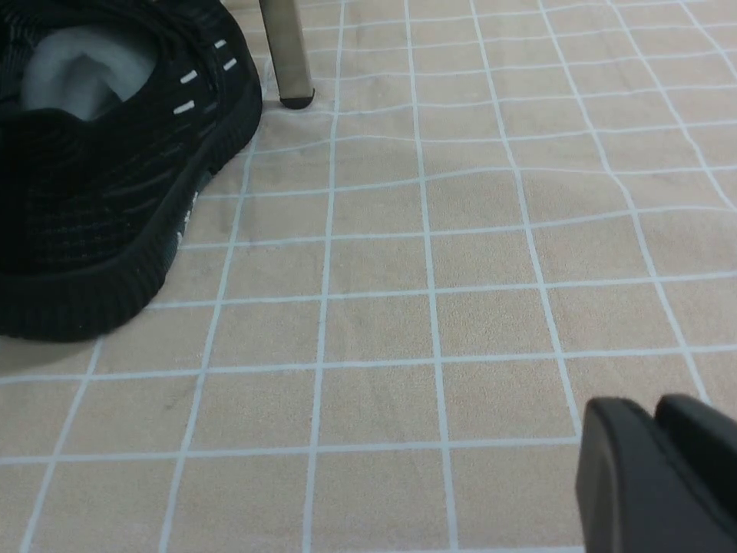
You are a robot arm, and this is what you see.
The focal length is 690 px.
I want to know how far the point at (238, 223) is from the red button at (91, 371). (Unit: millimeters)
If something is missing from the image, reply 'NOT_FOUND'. NOT_FOUND
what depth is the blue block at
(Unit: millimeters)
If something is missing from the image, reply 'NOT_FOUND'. NOT_FOUND
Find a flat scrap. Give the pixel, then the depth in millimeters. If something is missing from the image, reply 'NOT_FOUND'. NOT_FOUND
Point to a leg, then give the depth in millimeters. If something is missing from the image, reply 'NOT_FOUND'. (287, 54), 363 mm
